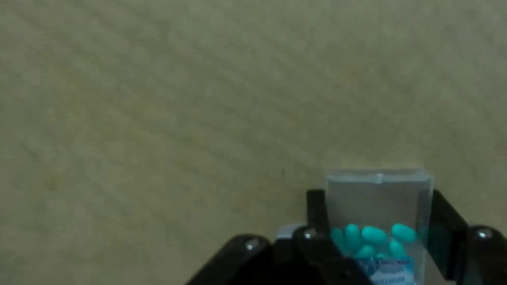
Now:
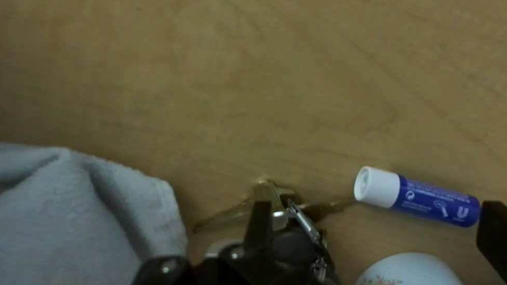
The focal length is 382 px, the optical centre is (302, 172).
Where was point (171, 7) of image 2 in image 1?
[44, 182]
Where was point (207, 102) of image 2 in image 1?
[71, 266]
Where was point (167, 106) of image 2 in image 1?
[30, 263]
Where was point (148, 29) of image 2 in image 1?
[19, 196]
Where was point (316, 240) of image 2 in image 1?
out of view
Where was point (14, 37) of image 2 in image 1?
out of view
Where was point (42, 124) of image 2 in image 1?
out of view
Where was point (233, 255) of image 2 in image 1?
on the gripper
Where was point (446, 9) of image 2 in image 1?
hidden
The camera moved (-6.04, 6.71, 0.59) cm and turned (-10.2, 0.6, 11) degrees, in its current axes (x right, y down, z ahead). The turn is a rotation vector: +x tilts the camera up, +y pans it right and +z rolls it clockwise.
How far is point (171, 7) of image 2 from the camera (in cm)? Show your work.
Same point in image 1: (44, 182)
Lens distortion: small
With the camera's turn undone = (44, 182) rotated by (10.2, -0.6, -11) degrees = (38, 164)
Disparity in y = 164 - 7 = 157 px
Pixels from centre = 164 - 172 = -8 px
Depth = (focal length · move down - pixels from centre · move ahead) / disparity = (382 · 6.71 - (-8) · 0.59) / 157 = (2563.22 - (-4.72)) / 157 = 2567.94 / 157 = 16.4 cm
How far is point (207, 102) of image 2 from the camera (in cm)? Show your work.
Same point in image 1: (71, 266)
Lens distortion: small
With the camera's turn undone = (71, 266) rotated by (10.2, -0.6, -11) degrees = (89, 238)
Disparity in y = 238 - 102 = 136 px
Pixels from centre = 238 - 172 = 66 px
Depth = (focal length · move down - pixels from centre · move ahead) / disparity = (382 · 6.71 - 66 · 0.59) / 136 = (2563.22 - 38.94) / 136 = 2524.28 / 136 = 18.6 cm
